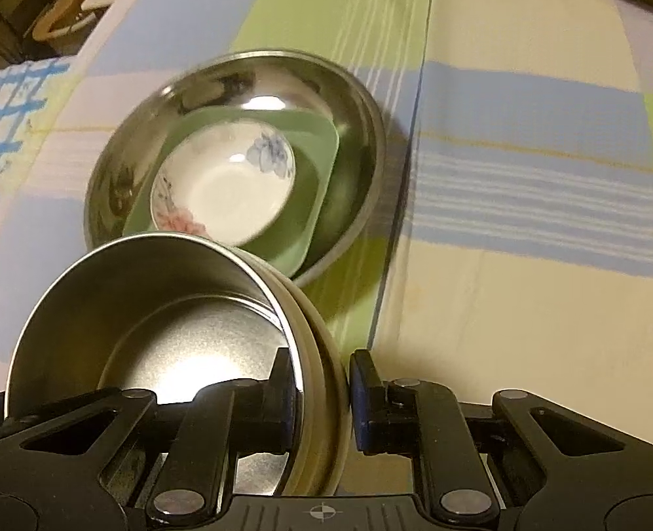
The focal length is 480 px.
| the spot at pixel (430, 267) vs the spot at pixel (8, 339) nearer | spot at pixel (430, 267) |
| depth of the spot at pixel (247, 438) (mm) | 92 |
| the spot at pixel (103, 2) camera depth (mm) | 1217 |
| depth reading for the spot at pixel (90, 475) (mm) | 61 |
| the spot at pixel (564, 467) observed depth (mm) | 64 |
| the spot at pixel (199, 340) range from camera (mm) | 172 |
